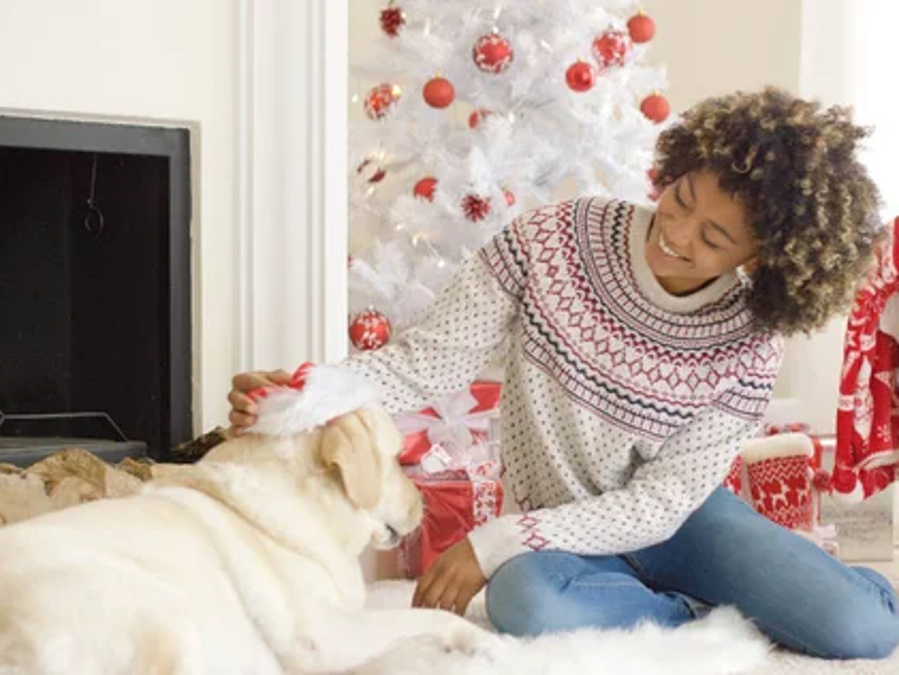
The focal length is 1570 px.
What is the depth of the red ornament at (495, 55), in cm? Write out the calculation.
Edges: (472, 53), (512, 53)
Physical size: about 9.3 cm
Apparent size = 512 - 472 = 40 px
Distance = focal length * physical size / apparent size = 1570 * 9.3 / 40 = 365.0 cm
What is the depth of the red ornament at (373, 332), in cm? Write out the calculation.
Edges: (348, 330), (392, 330)
Physical size: about 9.4 cm
Apparent size = 392 - 348 = 44 px
Distance = focal length * physical size / apparent size = 1570 * 9.4 / 44 = 335.4 cm
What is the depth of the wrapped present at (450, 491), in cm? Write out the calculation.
Edges: (498, 381), (407, 576)
Physical size: about 41.8 cm
Apparent size = sqrt((498 - 407)^2 + (576 - 381)^2) = 215 px
Distance = focal length * physical size / apparent size = 1570 * 41.8 / 215 = 305.2 cm
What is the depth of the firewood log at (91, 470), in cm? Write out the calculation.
Edges: (27, 470), (134, 475)
Physical size: about 17.1 cm
Apparent size = sqrt((134 - 27)^2 + (475 - 470)^2) = 107 px
Distance = focal length * physical size / apparent size = 1570 * 17.1 / 107 = 250.9 cm
